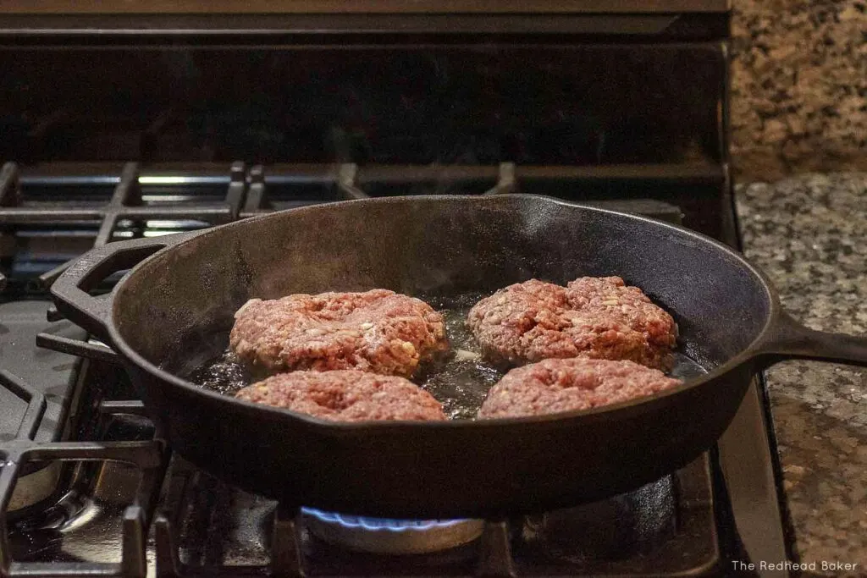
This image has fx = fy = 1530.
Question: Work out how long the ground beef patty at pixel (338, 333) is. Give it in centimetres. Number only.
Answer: 11.1

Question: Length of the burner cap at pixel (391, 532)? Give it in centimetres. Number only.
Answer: 7.6

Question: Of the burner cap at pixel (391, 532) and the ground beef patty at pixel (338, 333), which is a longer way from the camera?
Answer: ground beef patty

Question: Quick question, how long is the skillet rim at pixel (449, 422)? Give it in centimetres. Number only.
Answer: 28.0

